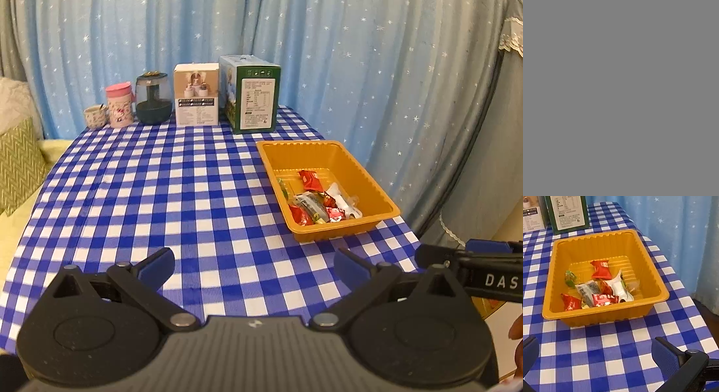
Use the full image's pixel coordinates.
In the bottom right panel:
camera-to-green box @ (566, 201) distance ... 640 mm.
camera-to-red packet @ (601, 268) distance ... 495 mm.
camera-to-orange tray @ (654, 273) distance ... 395 mm.
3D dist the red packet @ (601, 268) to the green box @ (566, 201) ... 291 mm.
